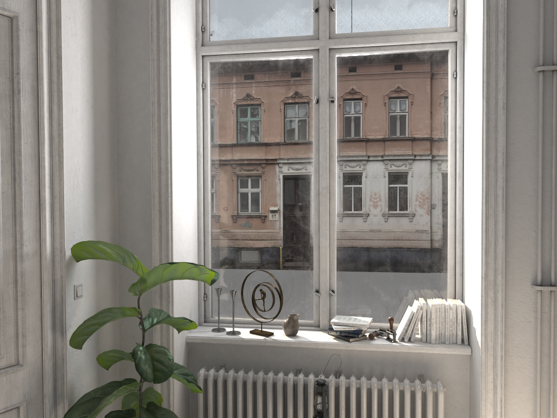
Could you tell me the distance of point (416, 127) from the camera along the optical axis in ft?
10.4

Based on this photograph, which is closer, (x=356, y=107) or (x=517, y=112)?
(x=517, y=112)

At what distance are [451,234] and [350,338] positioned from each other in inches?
37.3

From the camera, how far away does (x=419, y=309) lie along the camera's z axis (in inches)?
117

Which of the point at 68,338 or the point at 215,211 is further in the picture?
the point at 215,211

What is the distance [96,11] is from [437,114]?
2.18 metres

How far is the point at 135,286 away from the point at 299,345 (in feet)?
3.71

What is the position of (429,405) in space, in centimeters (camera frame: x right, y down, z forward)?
(88, 112, 280)

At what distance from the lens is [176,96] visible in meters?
2.99

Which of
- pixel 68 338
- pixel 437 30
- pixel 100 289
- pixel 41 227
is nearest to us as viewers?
pixel 41 227

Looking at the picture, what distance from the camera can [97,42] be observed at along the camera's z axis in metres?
2.77

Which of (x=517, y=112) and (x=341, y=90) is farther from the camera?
(x=341, y=90)

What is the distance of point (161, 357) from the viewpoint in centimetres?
234

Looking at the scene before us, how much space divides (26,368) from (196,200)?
1.51m

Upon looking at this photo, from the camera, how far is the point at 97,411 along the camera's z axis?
231 centimetres

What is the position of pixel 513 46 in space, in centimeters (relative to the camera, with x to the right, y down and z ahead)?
(127, -90, 260)

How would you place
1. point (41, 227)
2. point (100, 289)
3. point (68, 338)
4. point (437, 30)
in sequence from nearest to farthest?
1. point (41, 227)
2. point (68, 338)
3. point (100, 289)
4. point (437, 30)

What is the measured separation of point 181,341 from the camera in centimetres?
308

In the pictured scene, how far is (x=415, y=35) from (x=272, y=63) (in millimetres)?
962

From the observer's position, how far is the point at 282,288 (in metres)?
3.35

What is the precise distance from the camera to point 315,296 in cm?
330

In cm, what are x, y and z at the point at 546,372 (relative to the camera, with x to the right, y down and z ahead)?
(145, 86, 262)

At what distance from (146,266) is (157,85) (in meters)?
1.10
